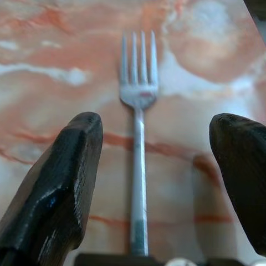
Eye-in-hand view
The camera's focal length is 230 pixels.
From where this photo was taken, how far away is the surface at (x=238, y=138)?
[A] 3.2 in
[B] 1.9 in
[C] 1.1 in
A
what depth is the surface at (x=251, y=163) at
[A] 12.9 in
[B] 6.0 in
[C] 2.8 in
C
Find the depth of the surface at (x=92, y=118).
[A] 1.7 in
[B] 3.4 in
[C] 2.4 in
[D] 1.2 in
B
The surface at (x=52, y=147) — depth?
[A] 2.6 in
[B] 11.2 in
[C] 5.4 in
A
Distance from the surface at (x=238, y=138) to the surface at (x=52, y=147)?
[A] 2.5 in
[B] 1.8 in
A
Please report the distance between the lens and the surface at (x=234, y=199).
[A] 2.0 in
[B] 3.4 in
B
How far is the surface at (x=238, y=147) to the surface at (x=89, y=115)?
[A] 1.4 in
[B] 2.2 in
B
